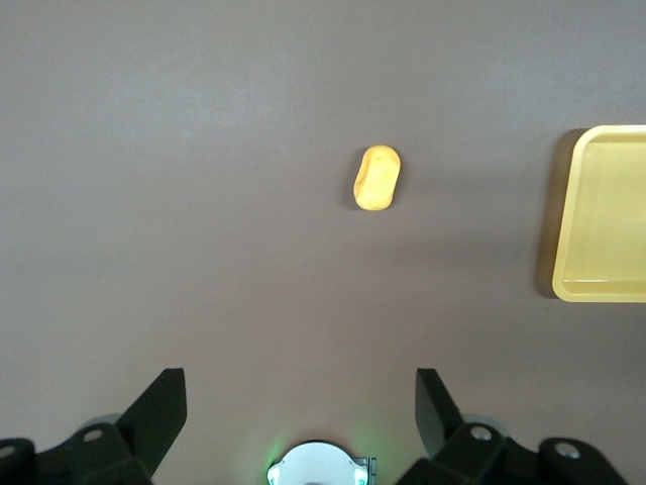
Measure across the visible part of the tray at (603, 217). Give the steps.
True size ≈ 26.2 cm
Opposite edges: (598, 126), (598, 301)
Size in pixels = 301 − 126 = 175 px
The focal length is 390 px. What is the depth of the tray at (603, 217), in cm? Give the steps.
Depth = focal length × true size ÷ size in pixels = 390 × 26.2 ÷ 175 = 58.4 cm
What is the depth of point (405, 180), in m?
0.586
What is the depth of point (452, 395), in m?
0.681
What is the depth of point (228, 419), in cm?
71.4
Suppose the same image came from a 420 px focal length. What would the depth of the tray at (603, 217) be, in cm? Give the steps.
Depth = focal length × true size ÷ size in pixels = 420 × 26.2 ÷ 175 = 62.9 cm
